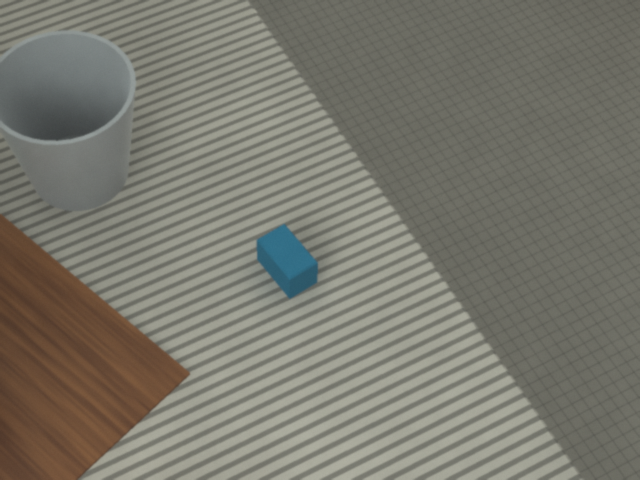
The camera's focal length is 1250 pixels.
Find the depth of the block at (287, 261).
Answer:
Approximately 76.7 cm
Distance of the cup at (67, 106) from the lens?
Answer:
Approximately 82.6 cm
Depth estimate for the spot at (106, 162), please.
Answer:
Approximately 77.5 cm
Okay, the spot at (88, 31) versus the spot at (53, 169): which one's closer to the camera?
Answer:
The spot at (53, 169)
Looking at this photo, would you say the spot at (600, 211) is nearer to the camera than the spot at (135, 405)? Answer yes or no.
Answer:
No
